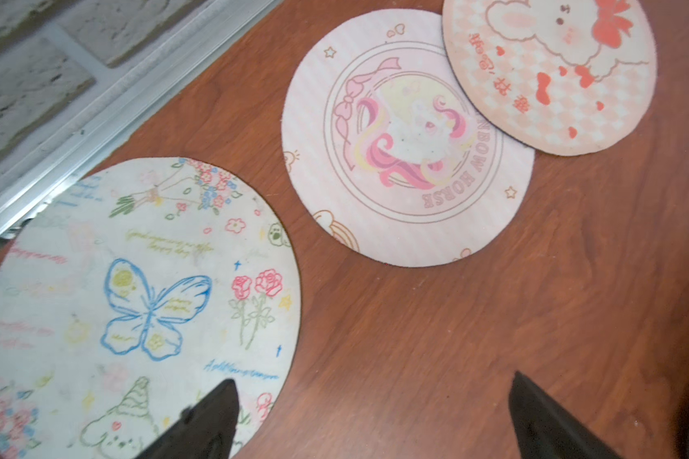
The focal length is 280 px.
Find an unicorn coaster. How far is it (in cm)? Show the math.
Location: (411, 178)
Opposite edges: (322, 39), (471, 253)
Span in the image = √((471 − 322)² + (253 − 39)²) = 261 px
True span ≈ 17.3 cm
Depth = focal length × true span / span in the image = 280 × 17.3 / 261 = 18.6 cm
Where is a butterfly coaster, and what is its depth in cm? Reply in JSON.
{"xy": [146, 289], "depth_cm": 16.0}
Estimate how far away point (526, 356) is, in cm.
17.5
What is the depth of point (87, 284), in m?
0.158
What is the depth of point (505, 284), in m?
0.181
